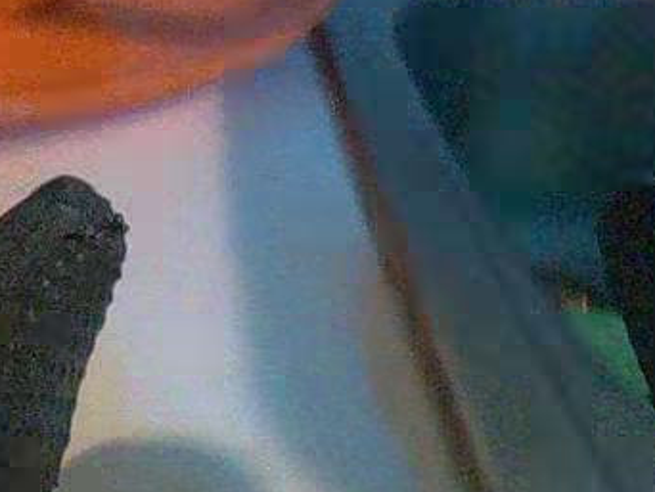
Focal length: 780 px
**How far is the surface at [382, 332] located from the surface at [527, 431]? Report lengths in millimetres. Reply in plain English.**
A straight line from the surface at [382, 332] to the surface at [527, 431] would be 32 mm long.

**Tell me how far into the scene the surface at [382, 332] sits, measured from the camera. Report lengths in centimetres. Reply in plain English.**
The z-distance from the camera to the surface at [382, 332] is 15 cm.

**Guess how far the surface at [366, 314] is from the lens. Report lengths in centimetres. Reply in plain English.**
The camera sees the surface at [366, 314] at a depth of 15 cm.

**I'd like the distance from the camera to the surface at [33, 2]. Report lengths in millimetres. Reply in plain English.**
The depth of the surface at [33, 2] is 230 mm.

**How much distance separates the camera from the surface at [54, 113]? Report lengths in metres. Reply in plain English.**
Relative to the camera, the surface at [54, 113] sits at a depth of 0.18 m.

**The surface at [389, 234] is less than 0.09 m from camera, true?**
no

